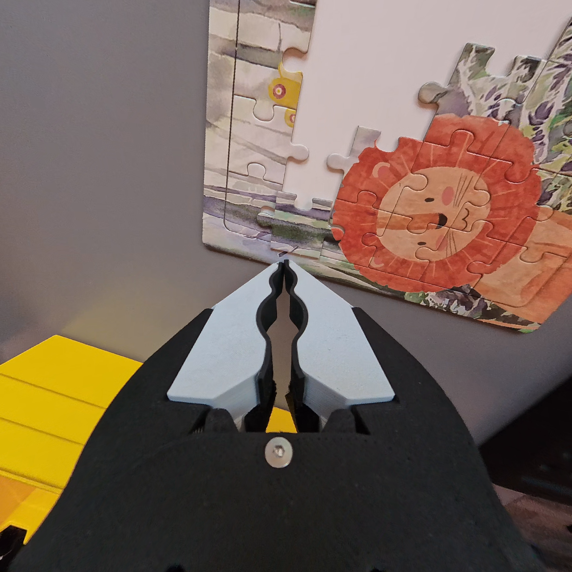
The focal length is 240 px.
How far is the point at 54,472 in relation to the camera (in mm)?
145

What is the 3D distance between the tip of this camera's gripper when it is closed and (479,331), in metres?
0.136

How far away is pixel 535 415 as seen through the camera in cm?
18.0

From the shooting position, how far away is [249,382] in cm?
6.9

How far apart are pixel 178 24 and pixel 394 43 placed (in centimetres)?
9.4

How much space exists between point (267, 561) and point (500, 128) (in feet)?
0.541

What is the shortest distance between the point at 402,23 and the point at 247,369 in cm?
14.4

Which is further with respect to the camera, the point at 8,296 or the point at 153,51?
the point at 8,296

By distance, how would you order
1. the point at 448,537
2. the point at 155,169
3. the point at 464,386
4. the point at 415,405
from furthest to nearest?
1. the point at 464,386
2. the point at 155,169
3. the point at 415,405
4. the point at 448,537

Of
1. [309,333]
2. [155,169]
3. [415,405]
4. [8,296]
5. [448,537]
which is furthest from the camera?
[8,296]

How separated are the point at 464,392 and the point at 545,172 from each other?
155 mm

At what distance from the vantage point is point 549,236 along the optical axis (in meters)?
0.124

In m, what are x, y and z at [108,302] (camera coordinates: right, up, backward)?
(-0.147, -0.014, -0.200)

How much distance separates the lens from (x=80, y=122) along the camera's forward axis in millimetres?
134

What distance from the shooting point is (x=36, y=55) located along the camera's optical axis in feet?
0.398

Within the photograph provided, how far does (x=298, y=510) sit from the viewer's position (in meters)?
0.043

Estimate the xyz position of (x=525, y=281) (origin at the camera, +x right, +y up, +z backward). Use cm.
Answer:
(13.7, 0.2, -13.7)

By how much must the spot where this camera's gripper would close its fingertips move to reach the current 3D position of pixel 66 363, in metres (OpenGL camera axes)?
(-0.189, -0.081, -0.055)

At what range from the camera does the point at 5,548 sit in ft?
6.006

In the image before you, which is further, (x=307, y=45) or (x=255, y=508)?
(x=307, y=45)

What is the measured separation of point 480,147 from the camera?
4.37 inches

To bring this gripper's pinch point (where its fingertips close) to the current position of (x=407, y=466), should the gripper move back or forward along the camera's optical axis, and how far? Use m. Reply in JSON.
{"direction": "back", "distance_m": 0.105}

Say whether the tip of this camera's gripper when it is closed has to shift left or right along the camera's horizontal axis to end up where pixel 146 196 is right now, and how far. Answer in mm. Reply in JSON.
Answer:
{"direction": "left", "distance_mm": 86}

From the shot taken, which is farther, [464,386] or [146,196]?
[464,386]

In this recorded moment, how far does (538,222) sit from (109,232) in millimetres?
254

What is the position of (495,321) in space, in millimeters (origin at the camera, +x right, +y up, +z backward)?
(132, -22, -152)

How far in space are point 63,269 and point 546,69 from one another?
30.5 centimetres
